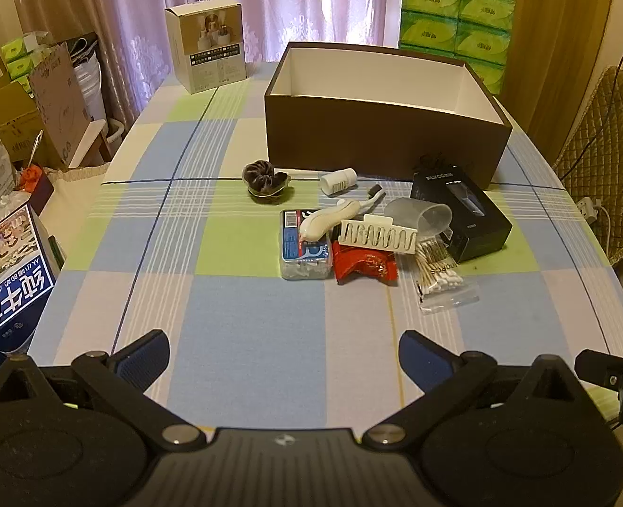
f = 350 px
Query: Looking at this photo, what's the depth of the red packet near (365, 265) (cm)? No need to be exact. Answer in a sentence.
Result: From the lens, the red packet near (365, 265) is about 38 cm away.
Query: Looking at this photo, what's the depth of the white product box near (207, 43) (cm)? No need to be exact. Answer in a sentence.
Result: From the lens, the white product box near (207, 43) is about 60 cm away.
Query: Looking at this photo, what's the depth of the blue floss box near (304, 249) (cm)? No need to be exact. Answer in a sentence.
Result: From the lens, the blue floss box near (304, 249) is about 38 cm away.
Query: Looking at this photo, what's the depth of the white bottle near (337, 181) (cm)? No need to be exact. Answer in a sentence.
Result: From the lens, the white bottle near (337, 181) is about 47 cm away.
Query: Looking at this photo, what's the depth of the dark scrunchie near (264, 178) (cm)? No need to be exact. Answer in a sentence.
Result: From the lens, the dark scrunchie near (264, 178) is about 45 cm away.
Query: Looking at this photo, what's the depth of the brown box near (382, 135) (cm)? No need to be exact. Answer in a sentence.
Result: From the lens, the brown box near (382, 135) is about 45 cm away.
